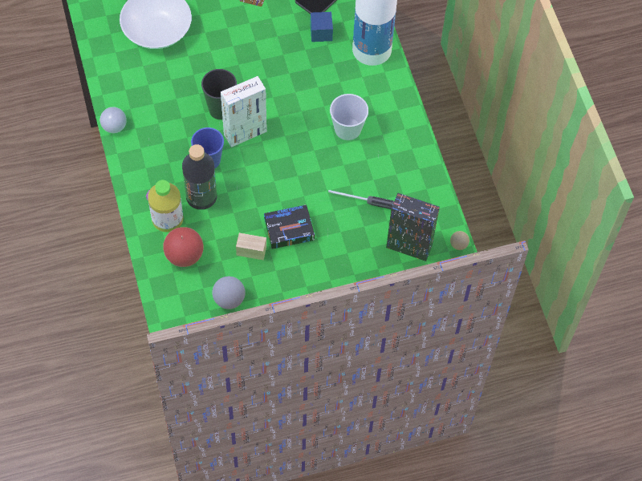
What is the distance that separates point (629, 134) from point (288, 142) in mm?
1257

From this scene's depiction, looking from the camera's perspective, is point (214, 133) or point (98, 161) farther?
point (98, 161)

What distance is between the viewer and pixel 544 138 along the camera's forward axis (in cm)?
342.5

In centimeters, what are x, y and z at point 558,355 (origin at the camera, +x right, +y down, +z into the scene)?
(60.5, 29.3, 372.6)

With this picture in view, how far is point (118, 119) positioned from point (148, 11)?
317 mm

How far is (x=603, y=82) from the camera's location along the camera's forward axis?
4.11m

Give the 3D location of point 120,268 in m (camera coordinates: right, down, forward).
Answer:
(-0.521, 0.074, 3.812)

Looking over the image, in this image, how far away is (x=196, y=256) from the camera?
2990mm

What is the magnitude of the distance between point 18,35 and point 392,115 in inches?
55.27

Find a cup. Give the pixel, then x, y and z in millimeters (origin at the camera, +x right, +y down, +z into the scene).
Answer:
(213, 88), at (-233, -330, 3179)

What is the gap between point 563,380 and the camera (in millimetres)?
3696

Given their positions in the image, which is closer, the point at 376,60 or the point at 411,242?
the point at 411,242

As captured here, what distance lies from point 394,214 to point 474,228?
997mm

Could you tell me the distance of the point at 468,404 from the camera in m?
3.43

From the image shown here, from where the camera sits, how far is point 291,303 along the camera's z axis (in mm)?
2663

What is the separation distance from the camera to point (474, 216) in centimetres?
390.4

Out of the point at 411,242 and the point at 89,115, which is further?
the point at 89,115

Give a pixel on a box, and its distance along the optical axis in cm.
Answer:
(244,111), 306.8 cm

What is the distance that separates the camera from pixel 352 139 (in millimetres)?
3180
